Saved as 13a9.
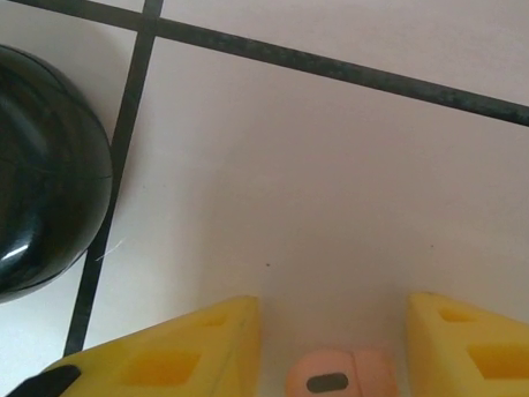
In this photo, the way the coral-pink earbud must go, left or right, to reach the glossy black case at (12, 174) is left.
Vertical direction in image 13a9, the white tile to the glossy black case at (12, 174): down.
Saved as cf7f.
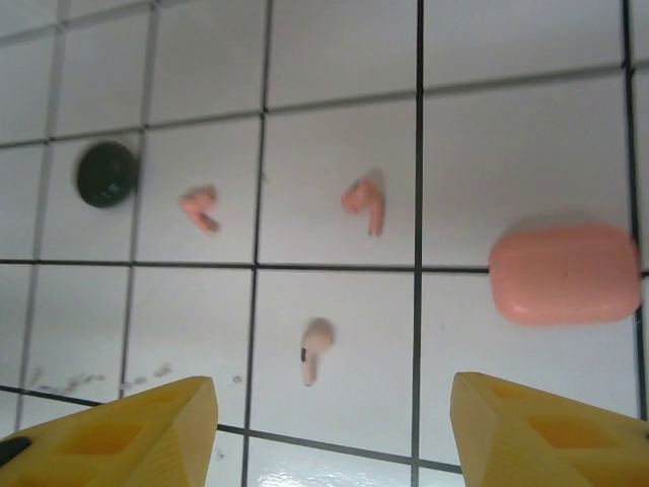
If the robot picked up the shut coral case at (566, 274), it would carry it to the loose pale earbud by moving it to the left in the frame.
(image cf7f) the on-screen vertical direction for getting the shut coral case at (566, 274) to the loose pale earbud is down
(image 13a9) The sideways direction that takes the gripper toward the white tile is right.
